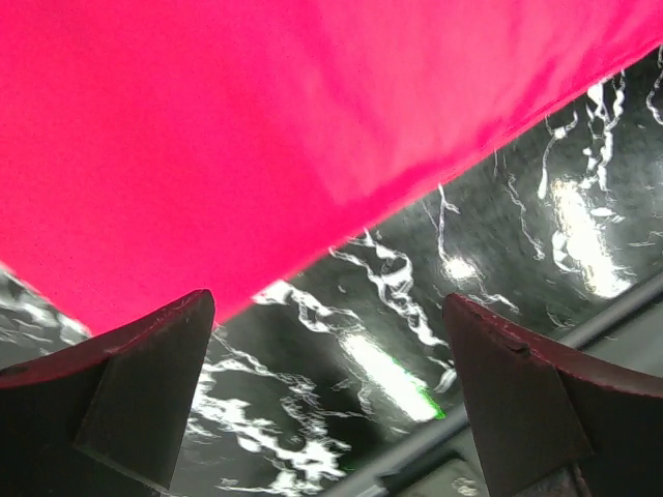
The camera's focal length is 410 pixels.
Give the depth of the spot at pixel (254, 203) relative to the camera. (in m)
0.21 m, roughly.

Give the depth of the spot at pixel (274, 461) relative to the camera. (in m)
0.30 m, roughly.

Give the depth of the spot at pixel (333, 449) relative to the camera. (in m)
0.31 m, roughly.

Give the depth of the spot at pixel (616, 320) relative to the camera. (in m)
0.31 m, roughly.

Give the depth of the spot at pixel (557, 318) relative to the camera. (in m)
0.30 m, roughly.

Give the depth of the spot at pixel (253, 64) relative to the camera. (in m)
0.18 m, roughly.

